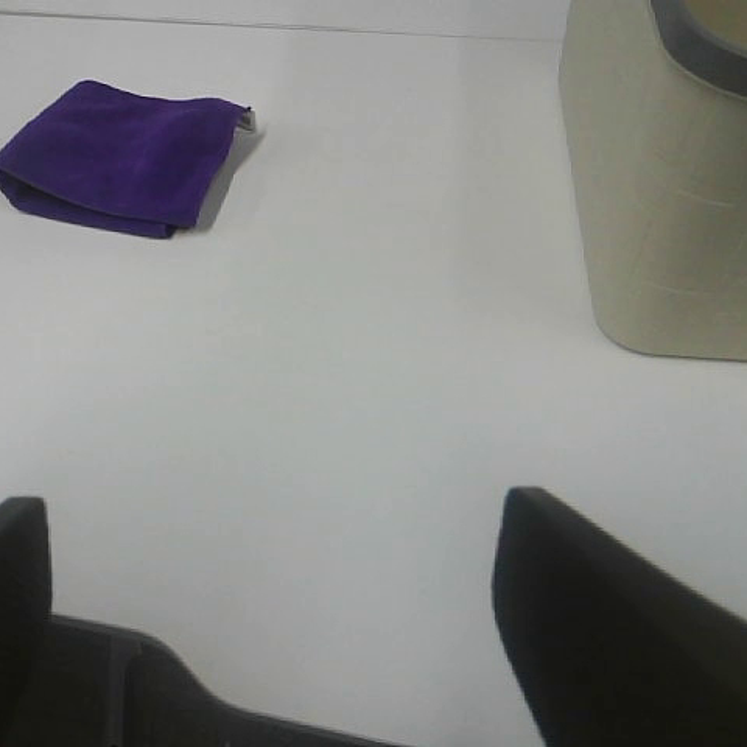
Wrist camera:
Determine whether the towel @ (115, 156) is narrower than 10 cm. No
